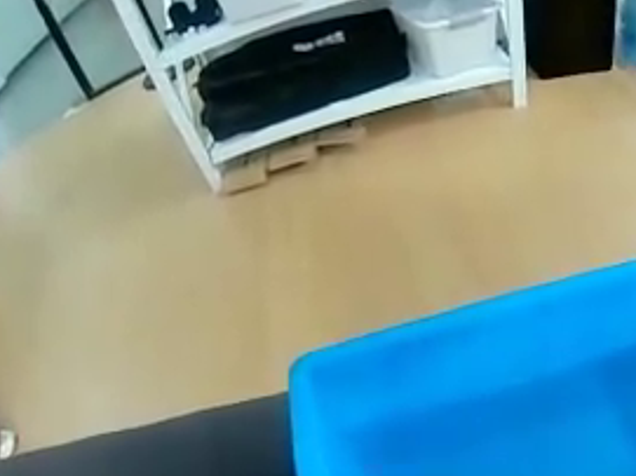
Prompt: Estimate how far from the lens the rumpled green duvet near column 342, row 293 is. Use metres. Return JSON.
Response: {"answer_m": null}

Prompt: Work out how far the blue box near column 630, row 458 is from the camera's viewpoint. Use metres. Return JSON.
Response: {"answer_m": 0.18}

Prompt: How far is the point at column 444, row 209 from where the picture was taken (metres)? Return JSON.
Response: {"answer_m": 1.35}

